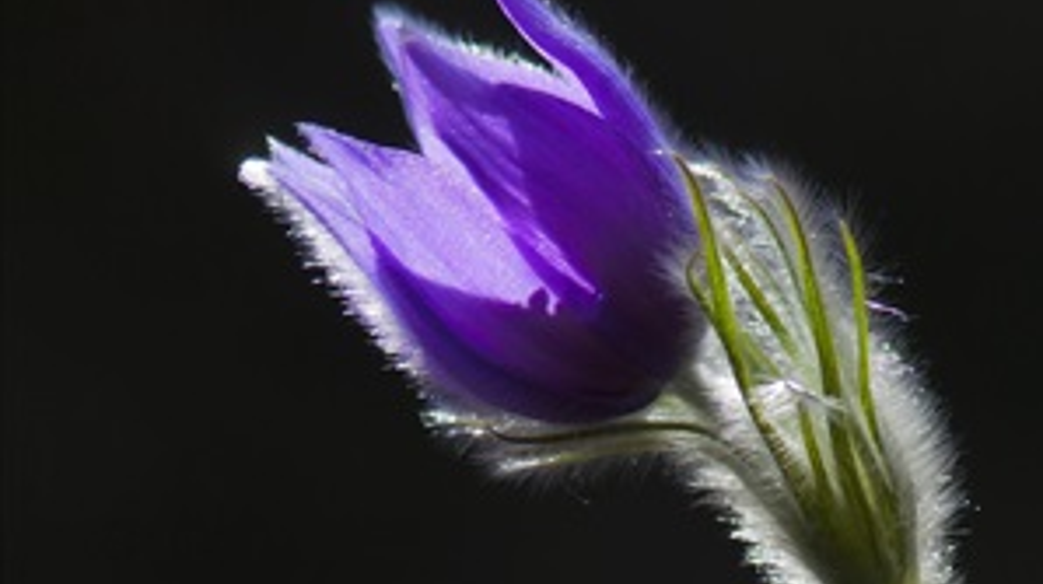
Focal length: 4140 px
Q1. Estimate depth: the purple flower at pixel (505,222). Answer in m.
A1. About 0.319m

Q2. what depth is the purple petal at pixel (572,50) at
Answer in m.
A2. About 0.318m

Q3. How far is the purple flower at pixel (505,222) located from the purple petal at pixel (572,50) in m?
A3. About 0.014m

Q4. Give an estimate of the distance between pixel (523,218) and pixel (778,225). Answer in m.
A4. About 0.021m

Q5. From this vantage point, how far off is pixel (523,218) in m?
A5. About 0.319m

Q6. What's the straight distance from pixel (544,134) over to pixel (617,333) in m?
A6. About 0.017m

